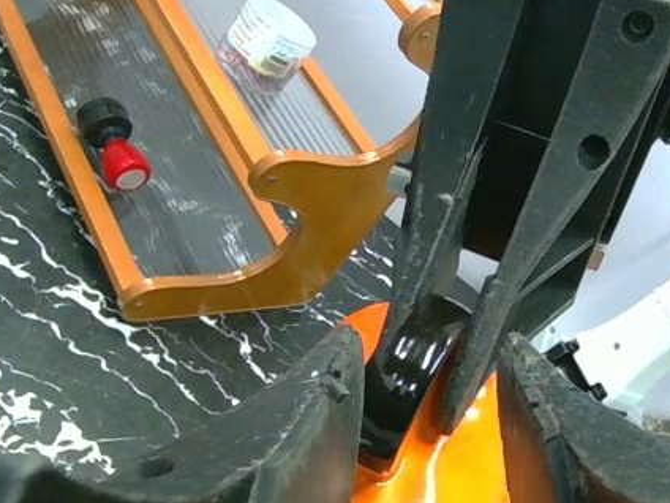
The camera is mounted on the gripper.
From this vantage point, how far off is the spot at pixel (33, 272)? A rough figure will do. About 0.52 m from the camera.
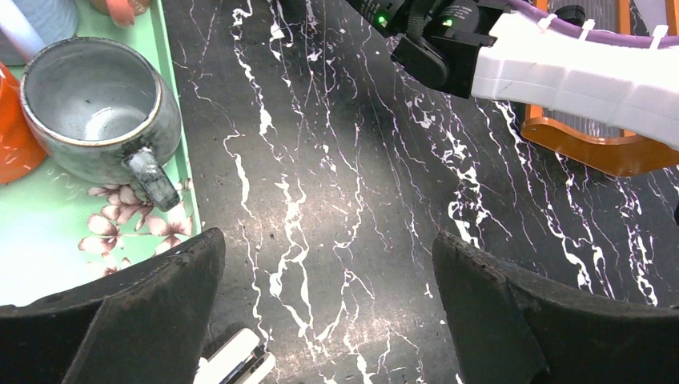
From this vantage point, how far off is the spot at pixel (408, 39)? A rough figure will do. About 0.30 m from the camera.
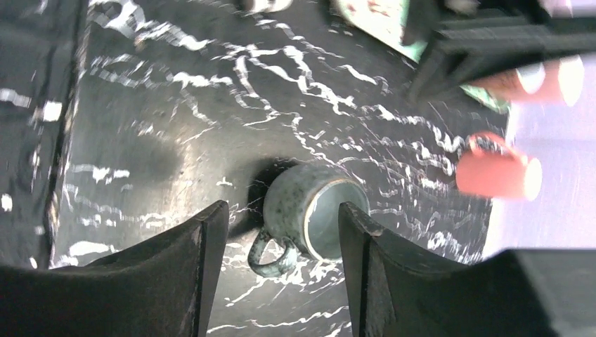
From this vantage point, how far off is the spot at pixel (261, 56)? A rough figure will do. About 0.32 m from the camera.
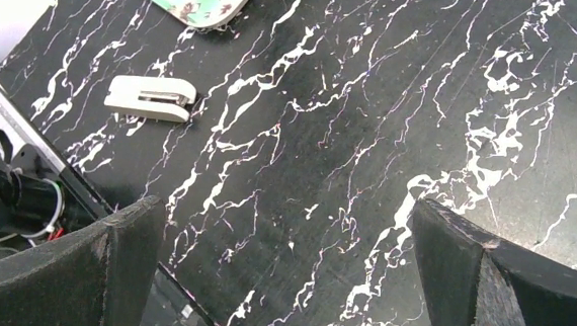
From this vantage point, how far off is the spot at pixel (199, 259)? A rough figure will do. About 0.42 m from the camera.
